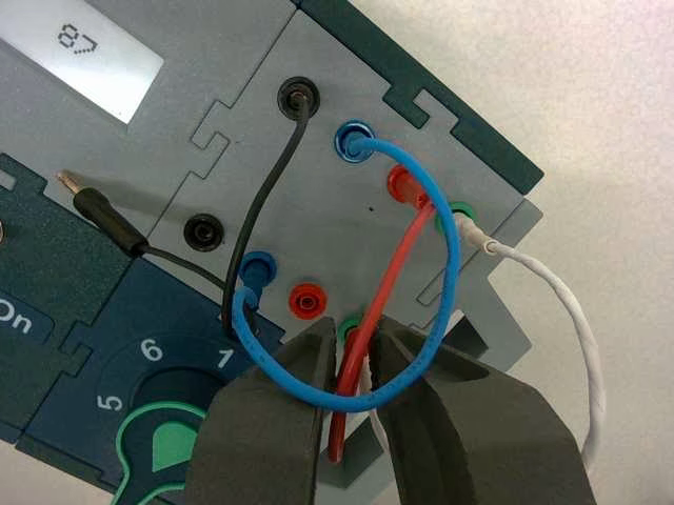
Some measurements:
Kindly provide the distance between the black socket seen at (202, 233) and the empty red socket seen at (306, 300). (in millimetres)
=> 46 millimeters
Which is nearer to us in this shot, the black plug seen at (102, 206) or the empty red socket seen at (306, 300)?
=> the black plug
Estimate depth: the black socket seen at (202, 233). (in millimetres)
=> 158 millimeters
Is it the spot at (165, 423) or the spot at (645, 127) that's closer to the camera?
=> the spot at (165, 423)
Check whether the distance from the camera to the spot at (633, 298) exceeds 200 millimeters. Write 1 for yes and 0 for no.
=> 1
